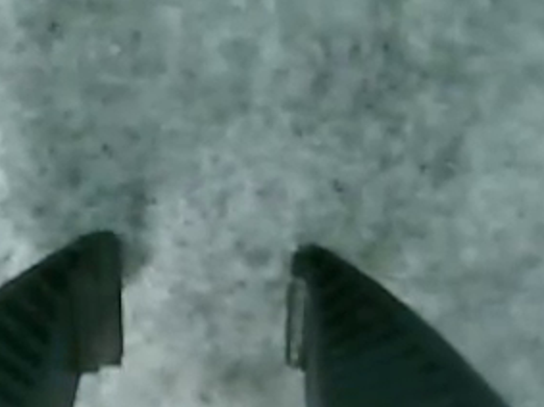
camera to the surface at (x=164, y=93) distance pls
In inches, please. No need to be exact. 5
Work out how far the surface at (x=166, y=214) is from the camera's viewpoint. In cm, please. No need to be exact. 13
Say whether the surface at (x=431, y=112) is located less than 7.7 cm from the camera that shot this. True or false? false
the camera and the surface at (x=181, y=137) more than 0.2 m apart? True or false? false
